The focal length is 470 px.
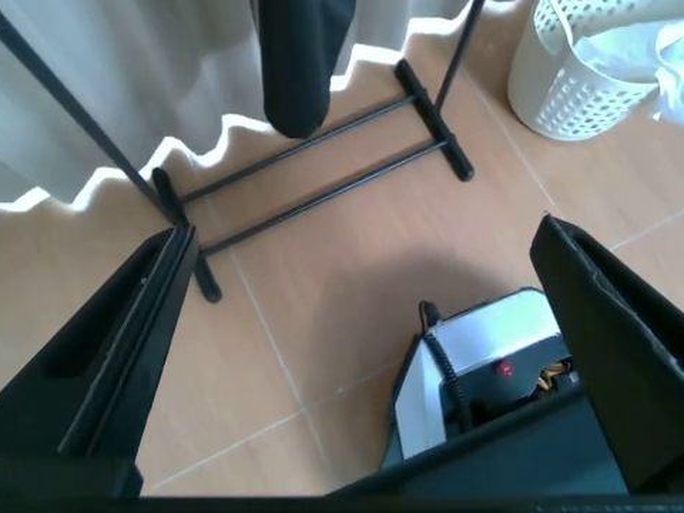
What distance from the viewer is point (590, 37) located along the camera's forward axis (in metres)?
1.19

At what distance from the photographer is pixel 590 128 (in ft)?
3.89

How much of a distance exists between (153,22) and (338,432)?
0.97 metres

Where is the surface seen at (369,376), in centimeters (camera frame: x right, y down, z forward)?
(6.9, 30.3, 116.5)

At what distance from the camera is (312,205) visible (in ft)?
4.30

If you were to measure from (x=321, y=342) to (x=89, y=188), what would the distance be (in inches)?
31.44

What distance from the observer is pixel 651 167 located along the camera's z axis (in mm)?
1317

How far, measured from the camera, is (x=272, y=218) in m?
1.30

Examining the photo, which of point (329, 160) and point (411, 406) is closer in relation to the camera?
point (411, 406)

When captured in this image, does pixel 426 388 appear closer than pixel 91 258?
Yes

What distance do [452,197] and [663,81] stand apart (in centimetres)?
53.7

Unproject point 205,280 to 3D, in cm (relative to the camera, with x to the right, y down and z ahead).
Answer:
(-36.5, 6.4, 123.5)

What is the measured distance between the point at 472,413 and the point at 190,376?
694 millimetres

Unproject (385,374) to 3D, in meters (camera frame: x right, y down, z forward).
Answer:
(0.108, 0.296, 1.168)

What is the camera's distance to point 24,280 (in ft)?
4.11

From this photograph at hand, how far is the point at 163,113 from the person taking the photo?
3.719 feet

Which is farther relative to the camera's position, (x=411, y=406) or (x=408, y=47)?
(x=408, y=47)

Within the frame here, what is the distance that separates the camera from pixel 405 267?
1.25 metres

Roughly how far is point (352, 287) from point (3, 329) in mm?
942

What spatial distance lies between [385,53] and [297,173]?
1.480ft

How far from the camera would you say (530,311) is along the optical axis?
92.2 cm
